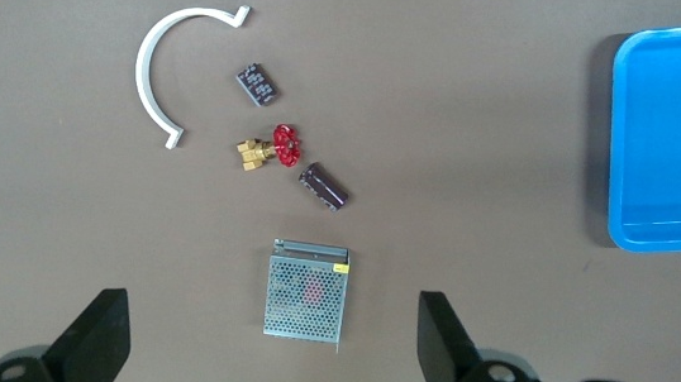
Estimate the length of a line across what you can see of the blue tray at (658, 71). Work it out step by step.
Physical span ≈ 26.1 cm
Edges: (656, 30), (656, 251)
Apparent span = 251 − 30 = 221 px
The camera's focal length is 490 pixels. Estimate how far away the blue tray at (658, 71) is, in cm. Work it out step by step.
Distance from the camera = focal length × physical span / apparent span = 490 × 26.1 / 221 = 57.9 cm
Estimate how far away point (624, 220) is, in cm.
60.7
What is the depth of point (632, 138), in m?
0.59
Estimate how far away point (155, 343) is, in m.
0.69
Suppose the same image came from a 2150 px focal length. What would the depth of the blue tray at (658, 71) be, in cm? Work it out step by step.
Distance from the camera = focal length × physical span / apparent span = 2150 × 26.1 / 221 = 253.9 cm
